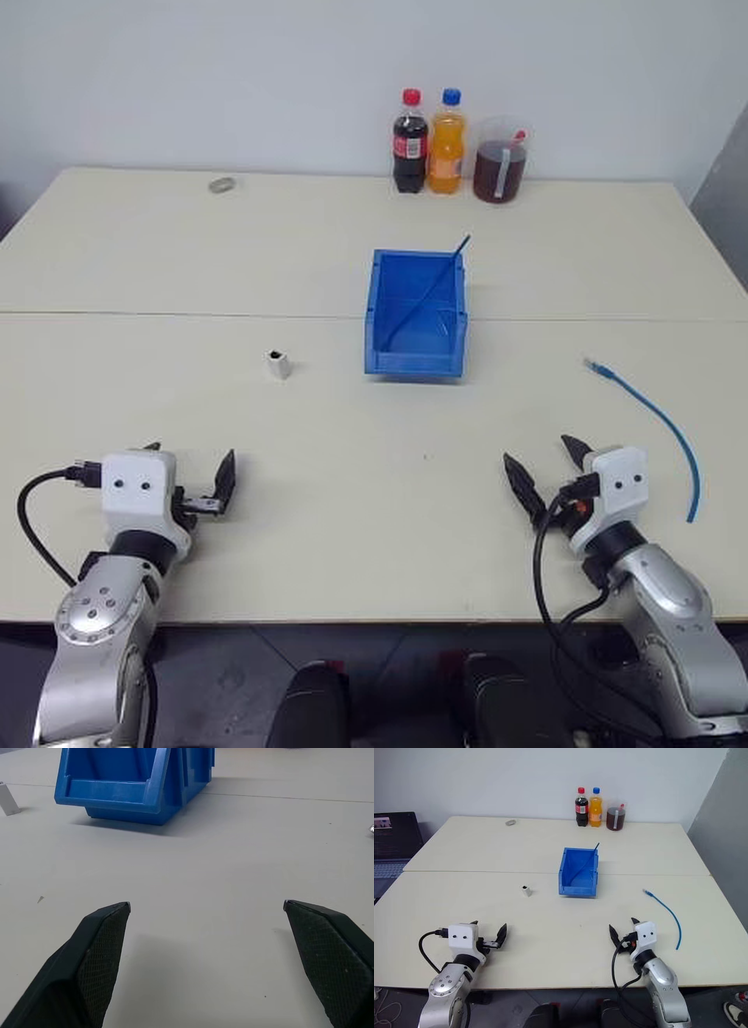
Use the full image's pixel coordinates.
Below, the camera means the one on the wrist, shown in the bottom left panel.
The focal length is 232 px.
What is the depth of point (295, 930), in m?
0.092
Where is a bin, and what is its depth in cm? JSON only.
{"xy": [134, 792], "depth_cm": 19.5}
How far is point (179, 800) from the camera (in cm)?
22.6
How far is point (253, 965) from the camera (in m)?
0.104
